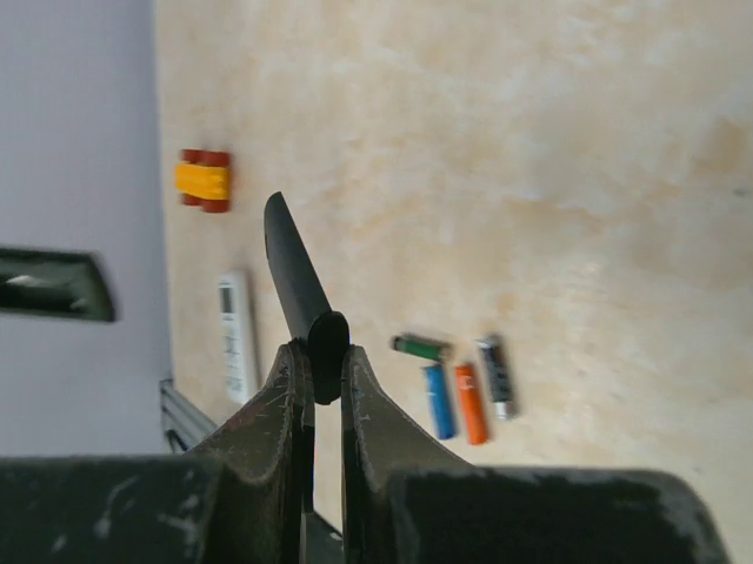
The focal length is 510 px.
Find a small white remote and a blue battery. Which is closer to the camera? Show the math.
Small white remote: pixel (233, 284), depth ~ 49.0 cm
Blue battery: pixel (437, 393), depth ~ 29.5 cm
Depths: 29.5 < 49.0
Closer: blue battery
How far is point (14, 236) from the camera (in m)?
0.67
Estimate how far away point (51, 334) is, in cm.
71.2
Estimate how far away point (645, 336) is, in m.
0.20
